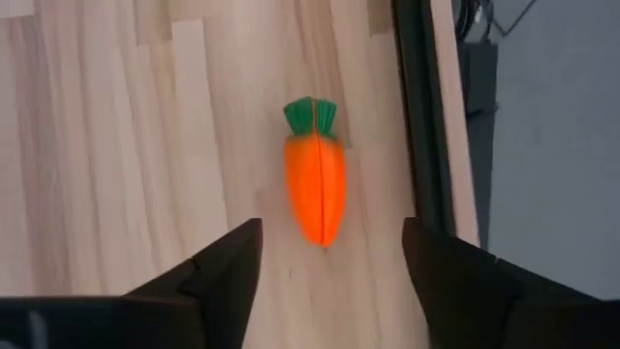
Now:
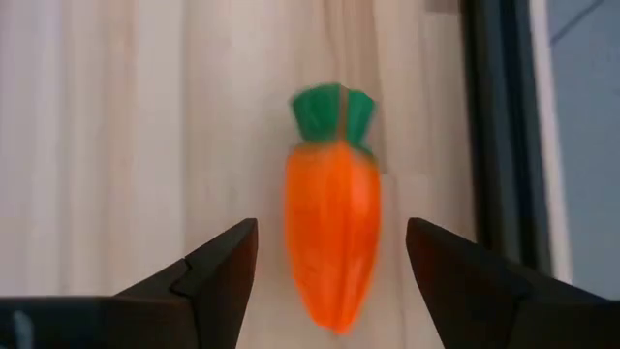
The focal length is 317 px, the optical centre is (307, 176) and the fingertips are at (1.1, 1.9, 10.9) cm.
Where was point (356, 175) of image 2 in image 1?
[327, 155]
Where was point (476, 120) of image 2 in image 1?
[406, 110]
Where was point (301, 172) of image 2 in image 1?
[294, 154]
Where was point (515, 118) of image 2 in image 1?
[429, 110]
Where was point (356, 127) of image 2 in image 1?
[325, 124]
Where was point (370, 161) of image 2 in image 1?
[335, 144]
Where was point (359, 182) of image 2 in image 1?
[328, 158]
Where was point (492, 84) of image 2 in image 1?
[413, 87]
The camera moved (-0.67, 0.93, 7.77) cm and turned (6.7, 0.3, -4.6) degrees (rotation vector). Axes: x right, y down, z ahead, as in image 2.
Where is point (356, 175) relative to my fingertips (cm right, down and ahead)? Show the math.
In image 1: (327, 155)
Lens distortion: small
Corrected for the turn = (327, 155) rotated by (-6.7, -0.3, 4.6) degrees = (325, 194)
Shift in x = 325 - 356 = -31 px
Pixels from centre = 325 - 307 = 18 px
Depth = (focal length * move right - pixels from centre * move ahead) / shift = (317 * (-0.67) - 18 * 7.77) / (-31) = (-212.39 - 139.86) / (-31) = -352.25 / (-31) = 11.4 cm
Right of the camera = (x - centre x) * depth / focal length = (356 - 307) * 11.4 / 317 = 1.8 cm
Down from the camera = (y - centre y) * depth / focal length = (175 - 176) * 11.4 / 317 = 0.0 cm
From the fingertips = (right, down, depth) - fingertips = (1.8, 0.0, 11.4) - (1.1, 1.9, 10.9) = (0.7, -1.9, 0.5) cm
Is that point where the fingertips would close? maybe
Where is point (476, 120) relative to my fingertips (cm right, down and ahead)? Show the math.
In image 1: (406, 110)
Lens distortion: small
Corrected for the turn = (406, 110) rotated by (-6.7, -0.3, 4.6) degrees = (406, 156)
Shift in x = 406 - 476 = -70 px
Pixels from centre = 406 - 307 = 99 px
Depth = (focal length * move right - pixels from centre * move ahead) / shift = (317 * (-0.67) - 99 * 7.77) / (-70) = (-212.39 - 769.23) / (-70) = -981.62 / (-70) = 14.0 cm
Right of the camera = (x - centre x) * depth / focal length = (476 - 307) * 14.0 / 317 = 7.5 cm
Down from the camera = (y - centre y) * depth / focal length = (120 - 176) * 14.0 / 317 = -2.5 cm
From the fingertips = (right, down, depth) - fingertips = (7.5, -2.5, 14.0) - (1.1, 1.9, 10.9) = (6.4, -4.4, 3.1) cm
Is that point where the fingertips would close? no
